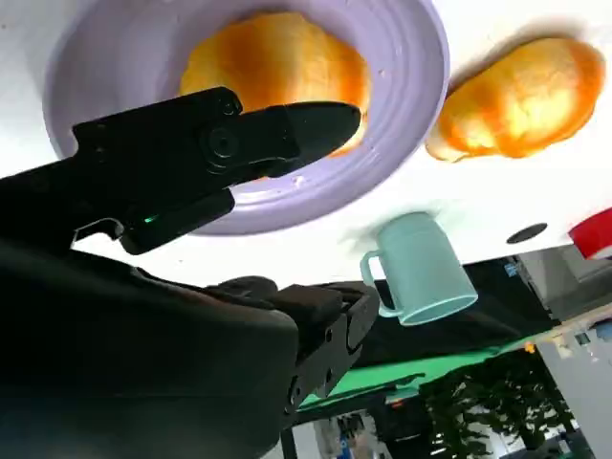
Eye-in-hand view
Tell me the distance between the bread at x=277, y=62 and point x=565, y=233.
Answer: 61.0 cm
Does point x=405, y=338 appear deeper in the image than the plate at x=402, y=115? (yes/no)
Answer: yes
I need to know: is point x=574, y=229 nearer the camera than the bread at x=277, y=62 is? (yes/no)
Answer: no
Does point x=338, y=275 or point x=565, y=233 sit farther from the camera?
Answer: point x=565, y=233
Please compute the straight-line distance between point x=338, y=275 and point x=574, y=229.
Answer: 38.2 cm
